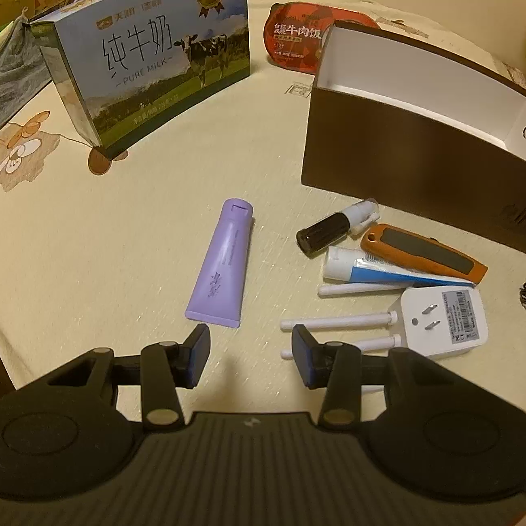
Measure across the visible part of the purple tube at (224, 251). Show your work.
Real span ≈ 11.3 cm
Edges: (211, 323), (235, 198)
Span in the image = sqrt((235 - 211)^2 + (323 - 198)^2) = 127 px
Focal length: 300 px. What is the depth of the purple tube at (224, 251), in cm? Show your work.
Distance from the camera = focal length * real span / span in the image = 300 * 11.3 / 127 = 26.7 cm
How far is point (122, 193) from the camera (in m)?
0.322
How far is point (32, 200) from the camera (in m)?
0.331
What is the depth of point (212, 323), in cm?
24.8
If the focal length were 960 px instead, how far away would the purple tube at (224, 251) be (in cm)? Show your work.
Distance from the camera = focal length * real span / span in the image = 960 * 11.3 / 127 = 85.4 cm
